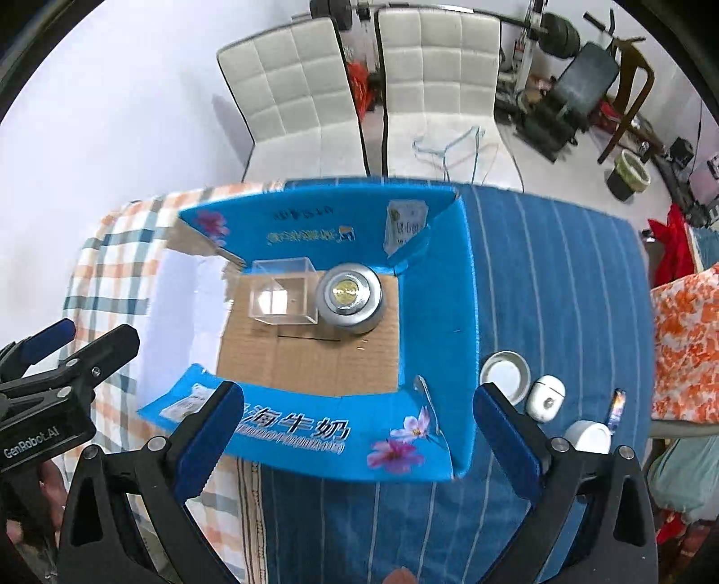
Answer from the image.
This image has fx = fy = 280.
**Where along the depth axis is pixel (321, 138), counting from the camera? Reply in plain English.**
Roughly 81.3 centimetres.

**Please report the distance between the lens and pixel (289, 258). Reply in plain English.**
It's about 33.4 centimetres away.

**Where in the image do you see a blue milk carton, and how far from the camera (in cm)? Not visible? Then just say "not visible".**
(432, 315), 25.8 centimetres

